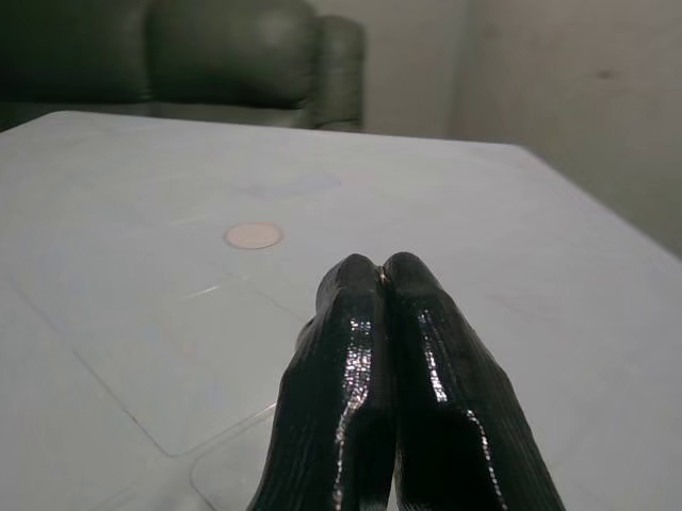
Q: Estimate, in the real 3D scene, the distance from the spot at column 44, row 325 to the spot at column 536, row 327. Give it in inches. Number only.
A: 12.0
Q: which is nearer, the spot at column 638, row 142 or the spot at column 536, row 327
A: spot at column 536, row 327
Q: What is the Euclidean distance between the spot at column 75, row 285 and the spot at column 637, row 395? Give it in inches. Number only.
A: 13.7
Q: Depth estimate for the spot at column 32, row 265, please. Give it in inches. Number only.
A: 12.2
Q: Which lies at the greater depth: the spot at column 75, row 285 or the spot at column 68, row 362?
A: spot at column 75, row 285
